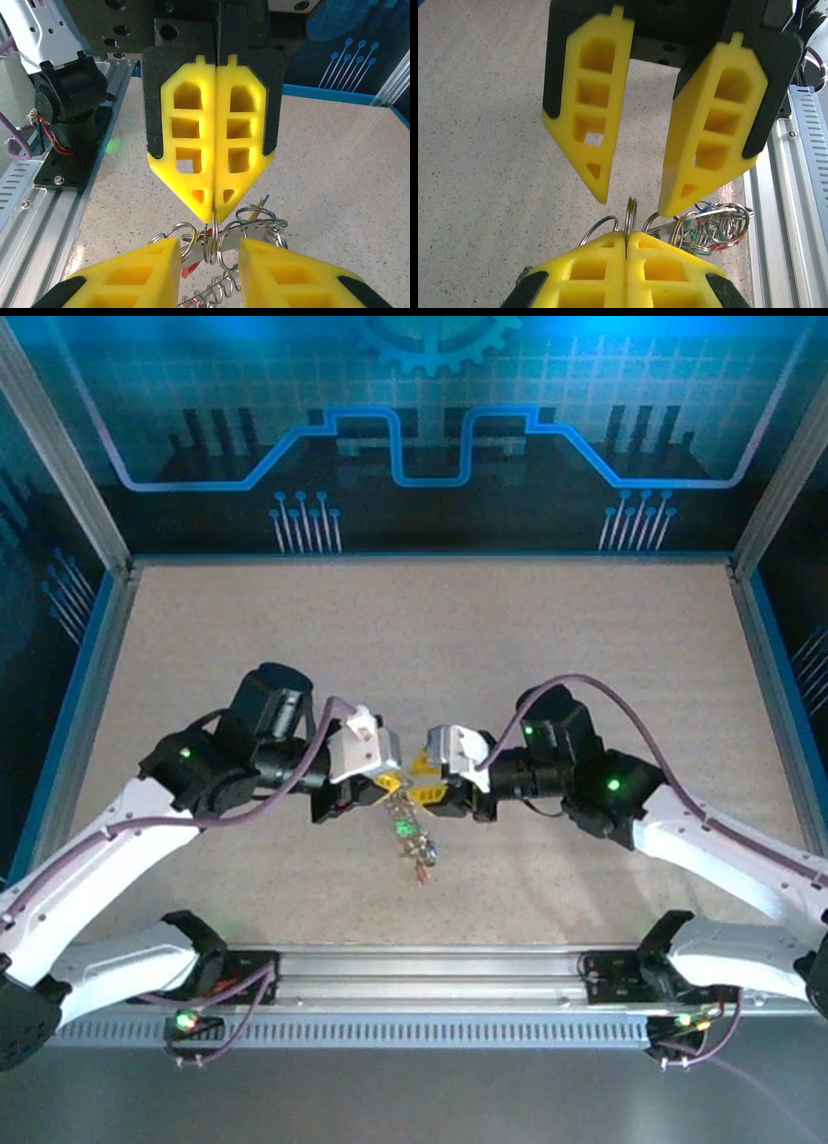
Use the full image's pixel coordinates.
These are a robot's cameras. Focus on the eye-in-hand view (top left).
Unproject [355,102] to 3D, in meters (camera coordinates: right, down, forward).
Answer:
(0.440, -0.162, 0.733)

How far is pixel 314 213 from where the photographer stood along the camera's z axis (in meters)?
0.405

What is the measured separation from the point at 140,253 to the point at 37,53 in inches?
12.38

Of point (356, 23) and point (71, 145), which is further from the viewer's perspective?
point (356, 23)

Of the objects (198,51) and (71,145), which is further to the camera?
(71,145)

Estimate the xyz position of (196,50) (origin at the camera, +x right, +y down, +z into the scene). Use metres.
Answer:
(-0.003, -0.037, 0.087)

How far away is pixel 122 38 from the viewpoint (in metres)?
0.102

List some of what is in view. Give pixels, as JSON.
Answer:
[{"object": "keyring", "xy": [214, 241]}]

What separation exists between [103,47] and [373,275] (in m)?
0.423

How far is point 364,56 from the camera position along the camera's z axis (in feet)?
2.195

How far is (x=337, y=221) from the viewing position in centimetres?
40.0

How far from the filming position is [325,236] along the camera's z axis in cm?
37.8

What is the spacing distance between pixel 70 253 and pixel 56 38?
0.859 ft

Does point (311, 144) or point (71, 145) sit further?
point (311, 144)

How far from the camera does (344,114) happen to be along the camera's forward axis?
25.05 inches

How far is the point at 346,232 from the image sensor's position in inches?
15.30

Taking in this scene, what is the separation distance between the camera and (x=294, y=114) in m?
0.598

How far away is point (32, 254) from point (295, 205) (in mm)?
375
